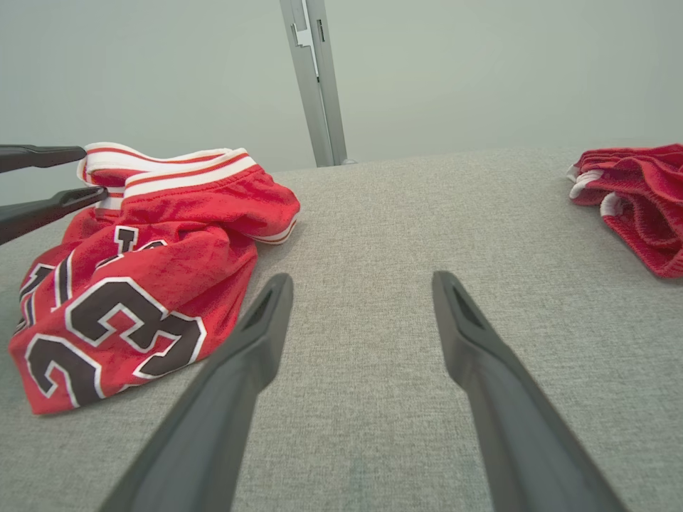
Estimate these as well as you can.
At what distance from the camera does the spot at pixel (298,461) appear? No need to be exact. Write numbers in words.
seventeen centimetres

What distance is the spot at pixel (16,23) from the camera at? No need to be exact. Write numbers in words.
sixty-four centimetres

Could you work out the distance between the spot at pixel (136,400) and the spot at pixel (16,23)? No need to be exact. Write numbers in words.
eighty-six centimetres

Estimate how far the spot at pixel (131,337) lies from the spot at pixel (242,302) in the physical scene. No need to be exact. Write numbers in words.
seven centimetres

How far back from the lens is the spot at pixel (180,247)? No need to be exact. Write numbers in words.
twenty-one centimetres

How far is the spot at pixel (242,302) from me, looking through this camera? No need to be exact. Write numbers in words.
twenty-five centimetres

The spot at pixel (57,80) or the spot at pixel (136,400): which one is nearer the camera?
the spot at pixel (136,400)

